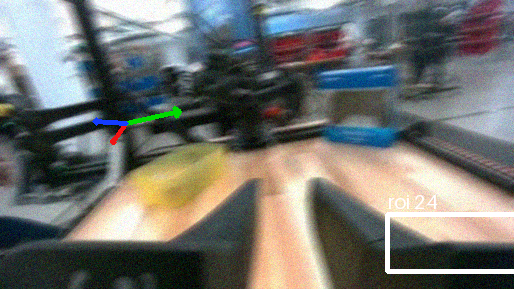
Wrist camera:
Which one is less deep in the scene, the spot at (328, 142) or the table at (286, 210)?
The table at (286, 210) is closer.
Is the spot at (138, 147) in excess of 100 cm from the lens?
No
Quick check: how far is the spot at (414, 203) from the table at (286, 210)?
19.6 cm or so.
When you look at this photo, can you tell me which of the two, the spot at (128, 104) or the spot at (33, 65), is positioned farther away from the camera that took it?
the spot at (33, 65)
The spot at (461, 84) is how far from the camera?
435.5 cm, roughly.
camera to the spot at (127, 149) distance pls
72.5 cm or so.
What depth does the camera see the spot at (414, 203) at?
38.9 cm from the camera.
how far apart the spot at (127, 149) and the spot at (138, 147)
Approximately 11.6 cm.
